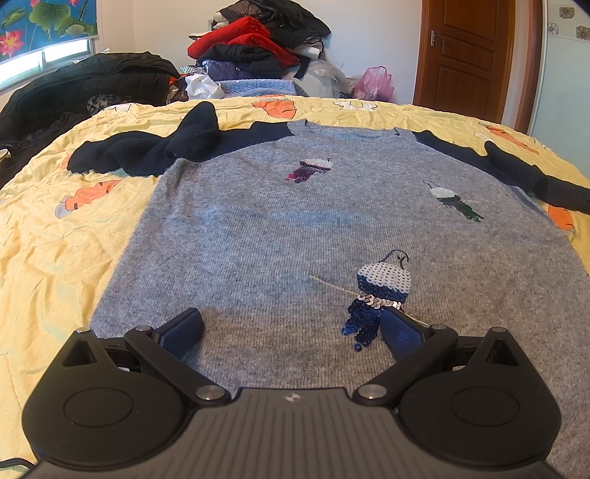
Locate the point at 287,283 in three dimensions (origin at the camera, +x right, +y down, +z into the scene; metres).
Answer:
(-0.003, 0.022, 0.160)

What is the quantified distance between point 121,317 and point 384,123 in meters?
0.486

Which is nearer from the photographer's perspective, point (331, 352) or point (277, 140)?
point (331, 352)

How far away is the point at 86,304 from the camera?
142mm

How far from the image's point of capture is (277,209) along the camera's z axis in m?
0.216

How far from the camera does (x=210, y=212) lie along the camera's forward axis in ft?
0.696

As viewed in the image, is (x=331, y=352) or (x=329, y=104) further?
(x=329, y=104)

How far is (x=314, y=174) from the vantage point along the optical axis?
26.8cm

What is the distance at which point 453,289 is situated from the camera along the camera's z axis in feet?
0.504

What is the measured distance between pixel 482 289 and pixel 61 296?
0.961 ft

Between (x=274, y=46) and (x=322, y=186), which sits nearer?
(x=322, y=186)

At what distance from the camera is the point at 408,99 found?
6.346 feet

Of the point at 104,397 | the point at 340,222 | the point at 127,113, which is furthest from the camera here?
the point at 127,113

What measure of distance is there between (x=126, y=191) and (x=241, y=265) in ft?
0.567

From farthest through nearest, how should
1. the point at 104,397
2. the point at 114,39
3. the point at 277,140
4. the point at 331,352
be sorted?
the point at 114,39 → the point at 277,140 → the point at 331,352 → the point at 104,397

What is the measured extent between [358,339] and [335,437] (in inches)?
3.57

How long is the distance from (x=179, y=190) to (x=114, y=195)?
8.1 cm

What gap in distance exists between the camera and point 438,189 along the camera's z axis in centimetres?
25.6

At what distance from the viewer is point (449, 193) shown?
0.823 feet

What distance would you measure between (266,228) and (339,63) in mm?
2240

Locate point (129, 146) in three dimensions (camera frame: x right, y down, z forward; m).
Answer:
(-0.200, -0.121, 0.281)

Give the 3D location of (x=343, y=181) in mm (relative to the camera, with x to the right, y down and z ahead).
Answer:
(50, -61, 258)

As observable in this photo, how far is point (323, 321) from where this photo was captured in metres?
0.141
